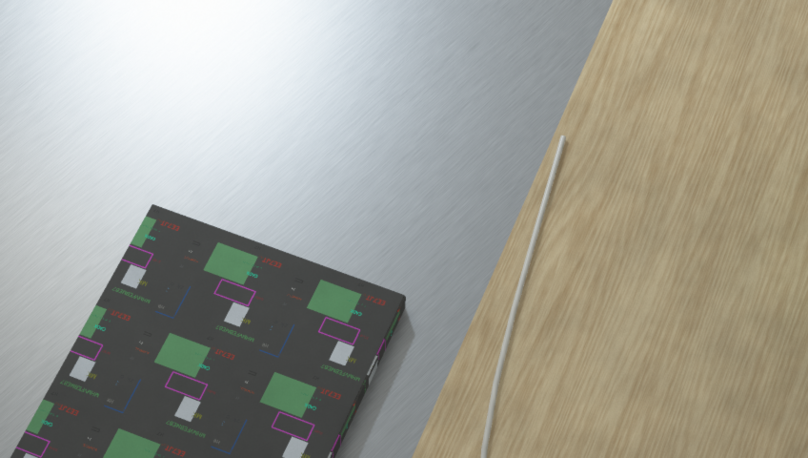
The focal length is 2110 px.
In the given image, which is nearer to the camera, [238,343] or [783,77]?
[238,343]

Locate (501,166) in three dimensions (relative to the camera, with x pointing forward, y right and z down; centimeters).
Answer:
(131.2, 6.1, -3.9)

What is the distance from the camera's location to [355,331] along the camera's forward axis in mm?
1232

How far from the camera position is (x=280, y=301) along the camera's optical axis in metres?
1.243

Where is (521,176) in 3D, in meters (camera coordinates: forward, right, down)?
(1.308, 0.073, -0.032)

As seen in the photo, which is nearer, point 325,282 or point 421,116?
point 325,282

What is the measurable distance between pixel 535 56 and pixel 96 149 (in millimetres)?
285

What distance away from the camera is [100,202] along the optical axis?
50.93 inches

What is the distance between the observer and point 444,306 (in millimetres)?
1259

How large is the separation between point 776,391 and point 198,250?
0.350m

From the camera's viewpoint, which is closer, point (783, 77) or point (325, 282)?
point (325, 282)

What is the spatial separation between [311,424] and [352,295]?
8.7 centimetres

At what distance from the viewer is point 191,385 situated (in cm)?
121.2

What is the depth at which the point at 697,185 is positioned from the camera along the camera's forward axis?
130.5cm

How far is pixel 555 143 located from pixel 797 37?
0.181 meters

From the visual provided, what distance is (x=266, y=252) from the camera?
126.0 centimetres

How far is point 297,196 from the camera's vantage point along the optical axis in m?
1.298

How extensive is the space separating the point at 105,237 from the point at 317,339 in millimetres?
152

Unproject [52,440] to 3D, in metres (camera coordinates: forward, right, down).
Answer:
(1.193, -0.198, 0.119)

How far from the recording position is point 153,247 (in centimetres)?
126.1

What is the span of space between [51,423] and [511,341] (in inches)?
10.64
